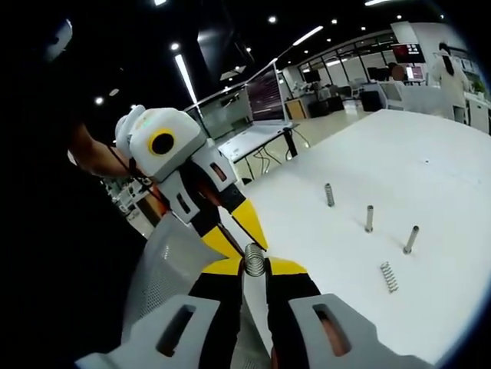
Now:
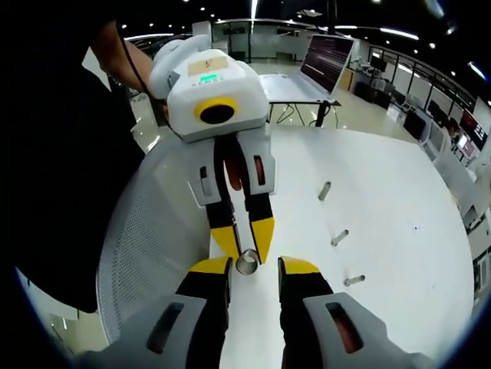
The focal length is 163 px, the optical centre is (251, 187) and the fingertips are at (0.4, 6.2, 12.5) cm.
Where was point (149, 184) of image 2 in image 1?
[158, 264]
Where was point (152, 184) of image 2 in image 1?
[161, 263]
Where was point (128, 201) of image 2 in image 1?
[141, 281]
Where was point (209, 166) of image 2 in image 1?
[182, 190]
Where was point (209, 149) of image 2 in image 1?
[177, 179]
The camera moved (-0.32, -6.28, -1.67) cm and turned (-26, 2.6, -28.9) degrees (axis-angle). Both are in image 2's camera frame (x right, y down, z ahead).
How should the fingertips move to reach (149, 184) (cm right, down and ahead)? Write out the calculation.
Same point in image 1: (158, 264)
Lens distortion: too large to triangulate
Depth ~ 24.8 cm
Right of the camera ~ -18.1 cm
Down from the camera ~ -0.6 cm
From the fingertips = (right, down, depth) - fingertips = (-18.1, -0.6, 24.8) - (0.4, 6.2, 12.5) = (-18.5, -6.8, 12.3) cm
Between the fingers? no
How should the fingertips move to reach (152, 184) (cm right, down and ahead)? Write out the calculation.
Same point in image 1: (161, 263)
Lens distortion: too large to triangulate
Depth ~ 25.4 cm
Right of the camera ~ -17.9 cm
Down from the camera ~ -0.6 cm
From the fingertips = (right, down, depth) - fingertips = (-17.9, -0.6, 25.4) - (0.4, 6.2, 12.5) = (-18.3, -6.8, 12.9) cm
Between the fingers? no
